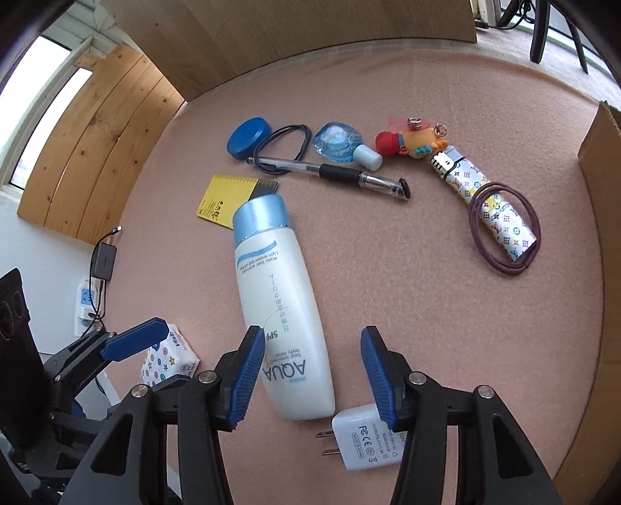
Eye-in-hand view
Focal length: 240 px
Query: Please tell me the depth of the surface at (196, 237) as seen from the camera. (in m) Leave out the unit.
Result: 0.22
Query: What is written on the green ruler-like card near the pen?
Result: The card is yellow, not green; its writing isn't readable.
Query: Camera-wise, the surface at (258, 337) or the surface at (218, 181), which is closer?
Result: surface at (258, 337)
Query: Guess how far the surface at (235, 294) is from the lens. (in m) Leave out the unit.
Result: 0.18
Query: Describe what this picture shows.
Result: Black robot grippers with blue-tipped jaws reach over a pinkish-tan surface holding a white bottle with a blue cap, a pen, a charger, hair ties, a patterned tube and other small items.
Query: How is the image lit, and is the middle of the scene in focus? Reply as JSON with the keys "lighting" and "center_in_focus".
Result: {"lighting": "bright, even indoor light", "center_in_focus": true}
